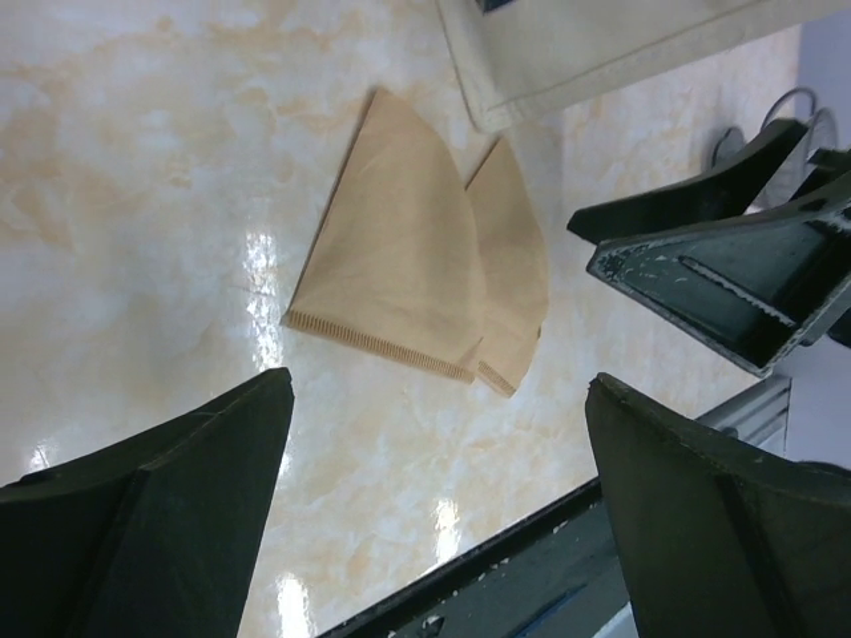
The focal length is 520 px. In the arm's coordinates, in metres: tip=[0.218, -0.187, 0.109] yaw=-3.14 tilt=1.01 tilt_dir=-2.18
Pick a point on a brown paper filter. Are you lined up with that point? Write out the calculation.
Brown paper filter: pixel (391, 286)
Going straight down, the gripper lands at: (283, 346)
Error right in the image ≈ 0.053 m
Error up in the image ≈ 0.025 m
Image right, in the arm's axes = (cos(yaw), sin(yaw)) = (cos(-3.14), sin(-3.14)) = (-1.000, -0.002)
Image up, in the arm's axes = (-sin(yaw), cos(yaw)) = (0.002, -1.000)
Move = error right × image right + error up × image up = 0.053 × (-1.000, -0.002) + 0.025 × (0.002, -1.000) = (-0.053, -0.025) m
Target = tip + move = (0.218, -0.187) + (-0.053, -0.025) = (0.165, -0.212) m
Distance to move = √((-0.053)² + (-0.025)²) = 0.059 m
Lined up (within 0.02 m)? 0.059 ≥ 0.02, so no
